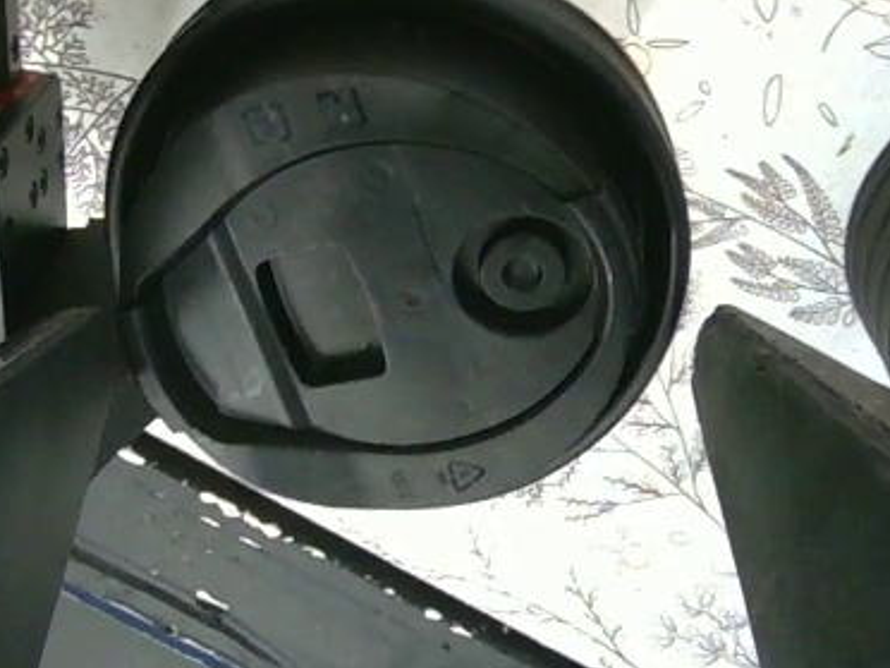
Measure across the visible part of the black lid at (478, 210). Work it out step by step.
Real size ≈ 8.2 cm
Edge pixels: (120, 287), (676, 168)
Size in pixels = √((676 - 120)² + (287 - 168)²) = 569 px
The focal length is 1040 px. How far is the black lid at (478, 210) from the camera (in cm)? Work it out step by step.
Depth = focal length × real size / size in pixels = 1040 × 8.2 / 569 = 15.0 cm
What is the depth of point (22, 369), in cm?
11.7
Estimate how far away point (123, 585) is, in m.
0.335
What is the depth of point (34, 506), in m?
0.121
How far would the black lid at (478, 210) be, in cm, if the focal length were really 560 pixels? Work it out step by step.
Depth = focal length × real size / size in pixels = 560 × 8.2 / 569 = 8.1 cm
